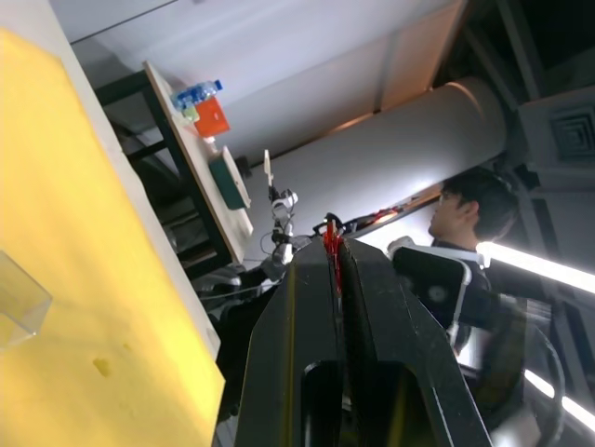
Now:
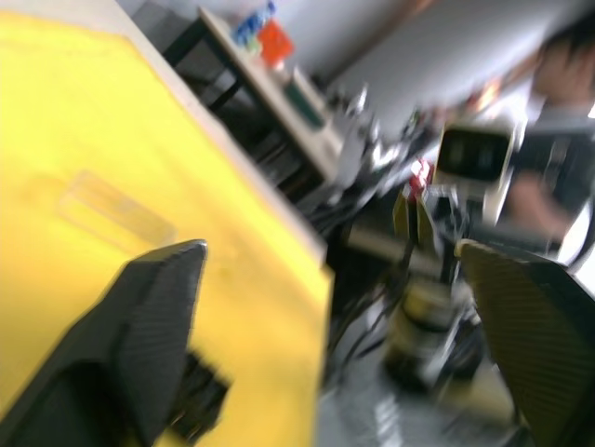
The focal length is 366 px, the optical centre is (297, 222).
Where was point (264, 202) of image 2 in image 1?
[167, 274]
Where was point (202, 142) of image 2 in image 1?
[114, 192]
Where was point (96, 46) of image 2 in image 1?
[18, 54]
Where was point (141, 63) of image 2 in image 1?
[68, 91]
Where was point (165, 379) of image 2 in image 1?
on the gripper
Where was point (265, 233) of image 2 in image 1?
[161, 311]
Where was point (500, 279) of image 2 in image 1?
on the gripper
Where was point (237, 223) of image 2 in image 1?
[132, 294]
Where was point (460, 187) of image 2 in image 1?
hidden
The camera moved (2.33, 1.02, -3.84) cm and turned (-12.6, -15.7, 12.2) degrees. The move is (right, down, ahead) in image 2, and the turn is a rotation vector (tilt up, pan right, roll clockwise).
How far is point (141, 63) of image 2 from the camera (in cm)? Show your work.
Same point in image 1: (68, 91)
Lens distortion: small
Corrected for the turn = (68, 91) rotated by (12.6, 15.7, -12.2) degrees = (148, 58)
Disparity in x = 148 - 141 = 7 px, too small to triangulate
Estimated depth ≈ 53.8 cm
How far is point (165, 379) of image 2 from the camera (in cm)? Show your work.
Same point in image 1: it moves with the camera, so can't triangulate
Estimated depth ≈ 7.4 cm
